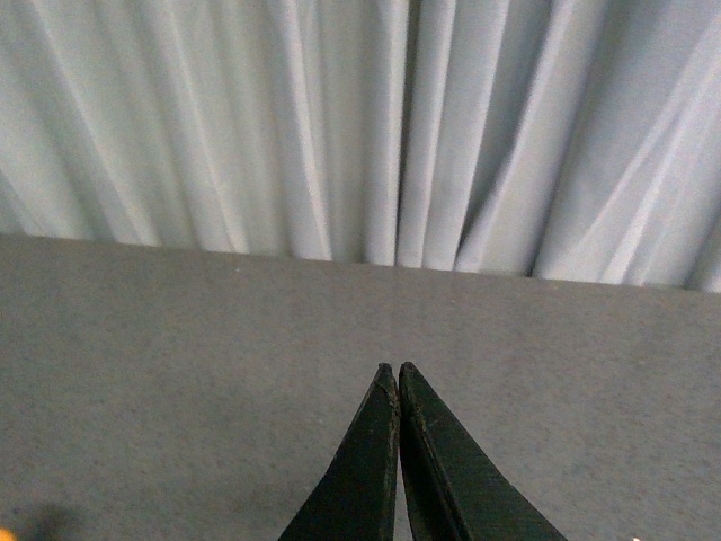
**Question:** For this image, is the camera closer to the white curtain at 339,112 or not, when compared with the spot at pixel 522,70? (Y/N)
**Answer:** N

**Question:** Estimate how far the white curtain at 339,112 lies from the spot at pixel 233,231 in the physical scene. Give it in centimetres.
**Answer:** 22.4 centimetres

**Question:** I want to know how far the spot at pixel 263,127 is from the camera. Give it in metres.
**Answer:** 0.519 metres

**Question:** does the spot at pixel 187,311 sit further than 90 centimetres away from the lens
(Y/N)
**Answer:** N

